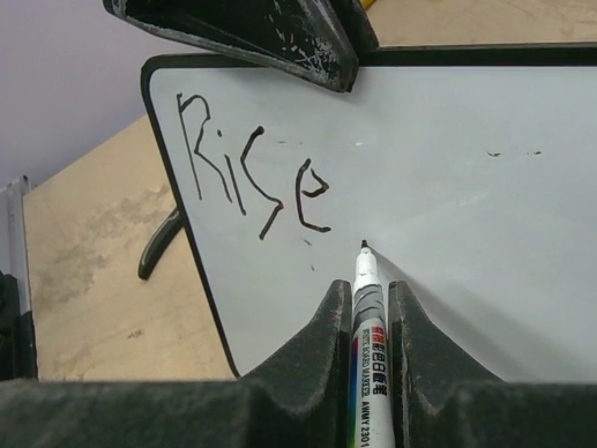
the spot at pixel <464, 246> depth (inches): 6.9
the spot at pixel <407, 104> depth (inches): 6.4
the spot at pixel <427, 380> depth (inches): 3.3
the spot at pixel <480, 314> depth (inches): 7.3
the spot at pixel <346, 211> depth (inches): 7.9
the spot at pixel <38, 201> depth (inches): 26.0
